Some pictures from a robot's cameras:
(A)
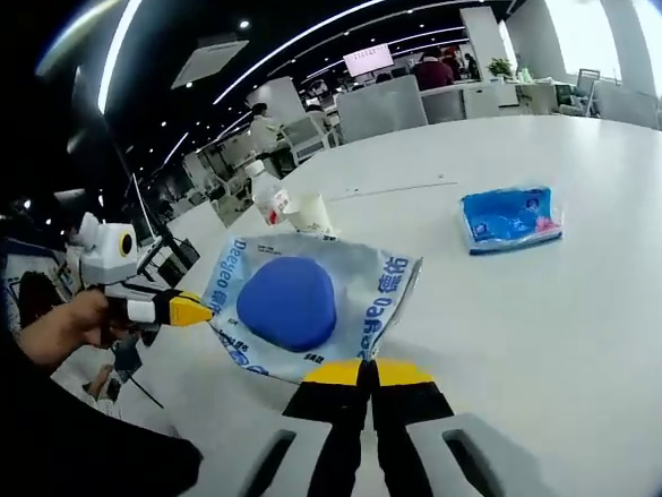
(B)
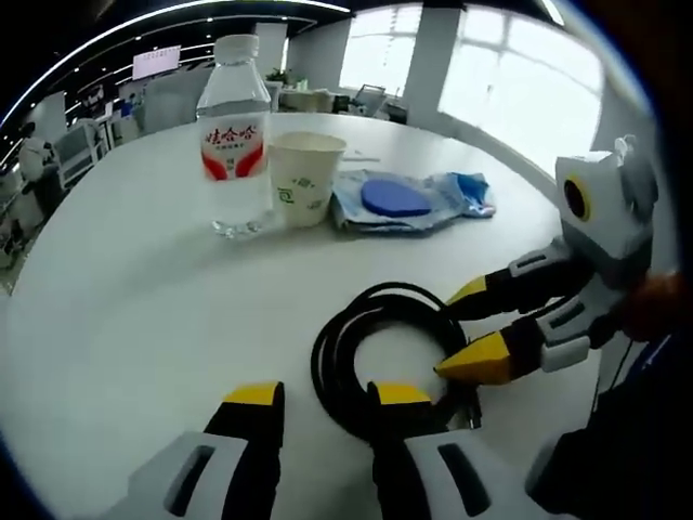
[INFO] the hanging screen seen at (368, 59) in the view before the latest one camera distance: 229.3 cm
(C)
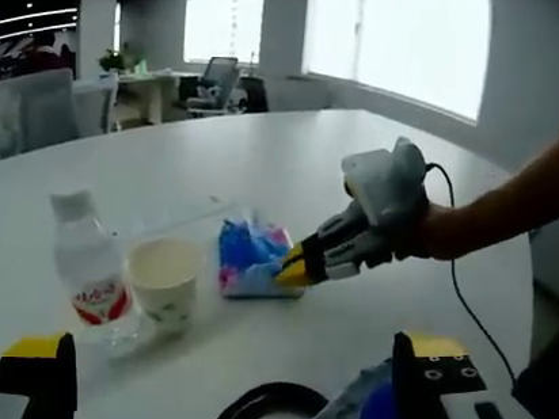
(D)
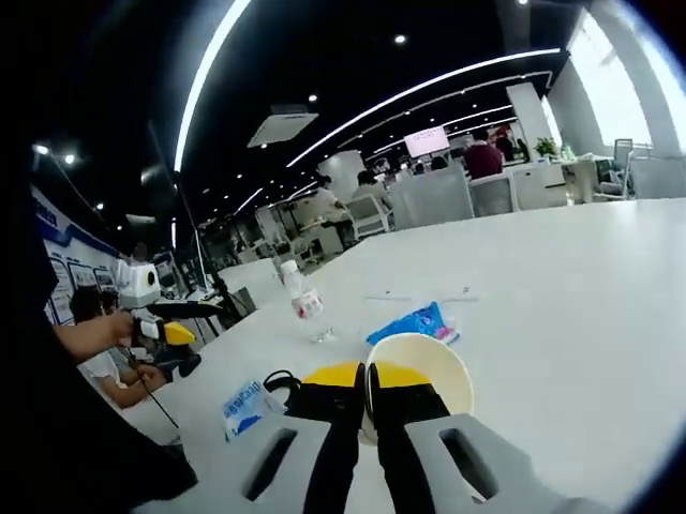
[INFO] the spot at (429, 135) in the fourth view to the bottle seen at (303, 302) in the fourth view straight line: 302.5 cm
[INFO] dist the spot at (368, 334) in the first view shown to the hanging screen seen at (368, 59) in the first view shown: 326.2 cm
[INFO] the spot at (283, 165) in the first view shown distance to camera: 352.1 cm
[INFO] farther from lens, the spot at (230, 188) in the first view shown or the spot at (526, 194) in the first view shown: the spot at (230, 188) in the first view shown
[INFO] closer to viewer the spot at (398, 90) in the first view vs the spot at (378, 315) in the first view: the spot at (378, 315) in the first view
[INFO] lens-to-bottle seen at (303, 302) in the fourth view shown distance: 44.4 cm
